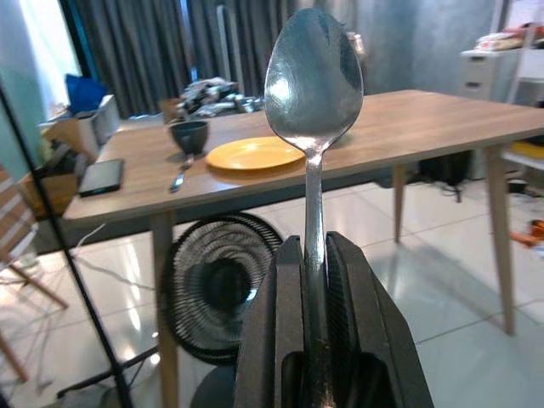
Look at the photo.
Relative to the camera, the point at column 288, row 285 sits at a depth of 3.1 inches.
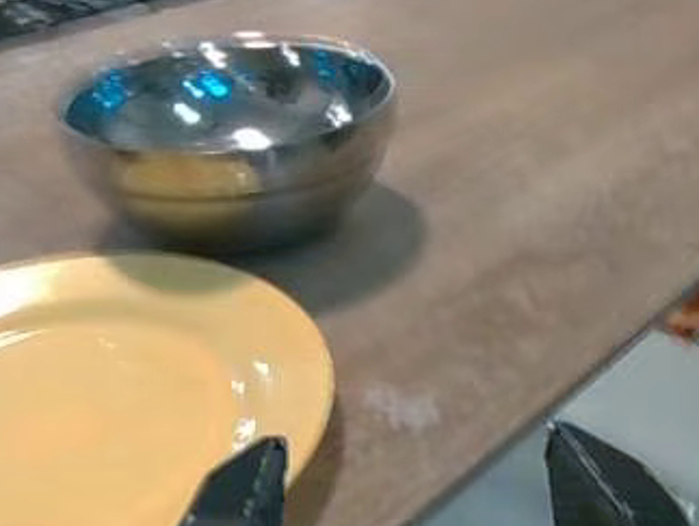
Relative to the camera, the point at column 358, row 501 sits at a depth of 10.9 inches.
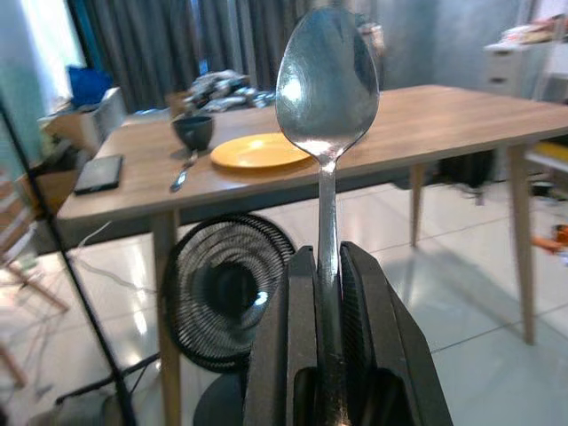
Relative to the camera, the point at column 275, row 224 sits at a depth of 28.2 inches.
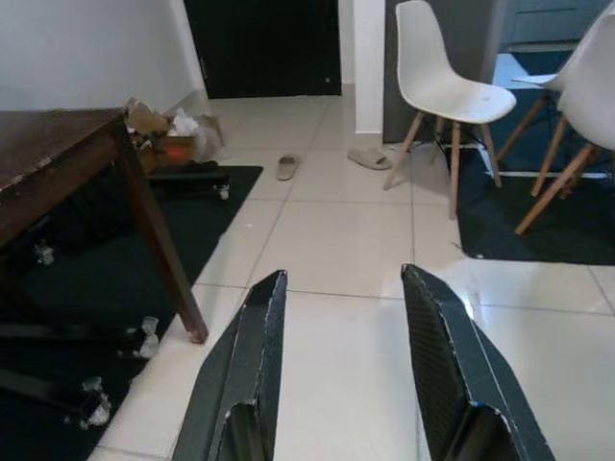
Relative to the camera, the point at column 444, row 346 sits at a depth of 3.1 inches.
